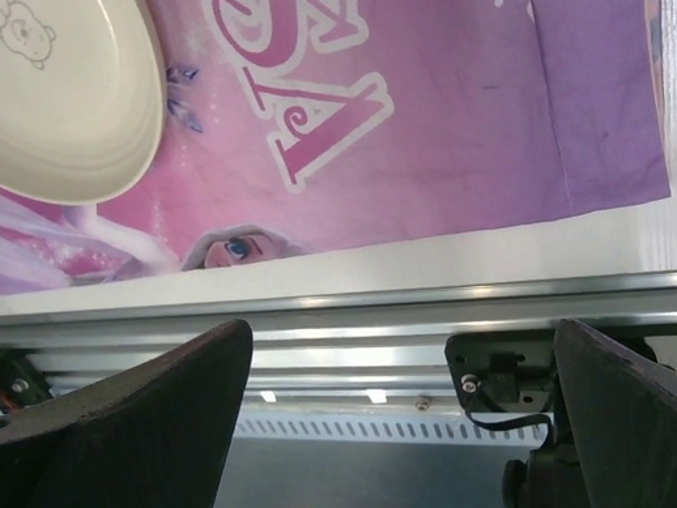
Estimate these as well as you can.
If the camera pans left, does the plate at (79, 56) leave the frame later or earlier than whatever is at the centre right now?
=> later
Turning the photo upside down by spinning it 180 degrees, on which side would the plate at (79, 56) appear, right or left?
=> right
